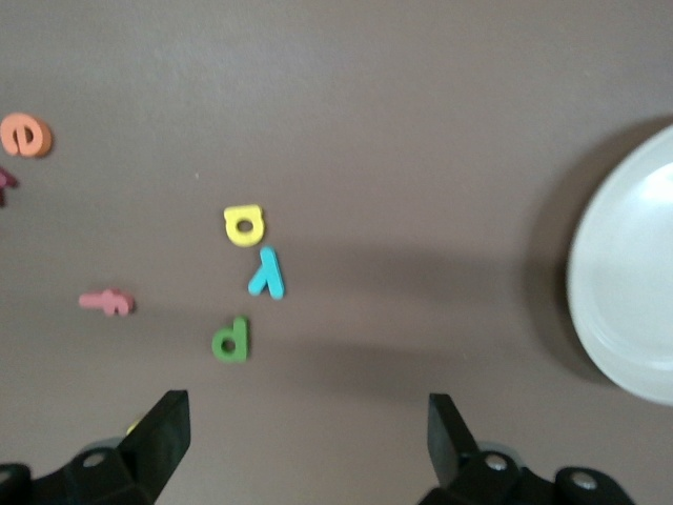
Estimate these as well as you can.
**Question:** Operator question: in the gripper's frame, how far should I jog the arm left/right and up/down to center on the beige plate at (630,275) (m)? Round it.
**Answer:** Right 0.22 metres, then up 0.03 metres.

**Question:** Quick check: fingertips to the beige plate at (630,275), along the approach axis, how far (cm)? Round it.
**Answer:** 12 centimetres.

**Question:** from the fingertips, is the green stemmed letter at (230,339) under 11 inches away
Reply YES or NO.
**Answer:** YES.

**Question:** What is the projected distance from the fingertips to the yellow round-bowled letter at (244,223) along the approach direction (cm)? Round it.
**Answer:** 12 centimetres.

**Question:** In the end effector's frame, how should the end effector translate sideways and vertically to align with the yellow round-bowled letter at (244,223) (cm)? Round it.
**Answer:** Left 5 centimetres, then up 7 centimetres.

